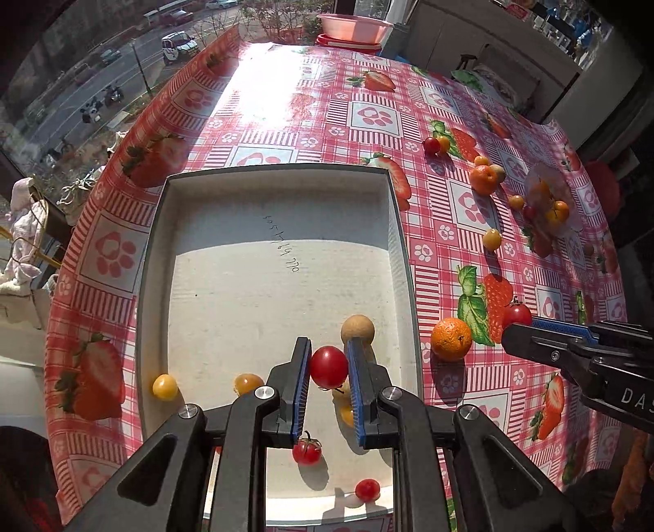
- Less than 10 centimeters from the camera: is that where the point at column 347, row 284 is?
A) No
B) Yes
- A
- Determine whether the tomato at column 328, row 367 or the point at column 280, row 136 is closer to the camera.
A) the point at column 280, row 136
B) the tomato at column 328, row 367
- B
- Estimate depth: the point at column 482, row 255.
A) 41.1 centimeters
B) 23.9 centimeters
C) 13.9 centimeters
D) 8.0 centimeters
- B
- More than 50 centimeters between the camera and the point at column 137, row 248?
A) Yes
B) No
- B
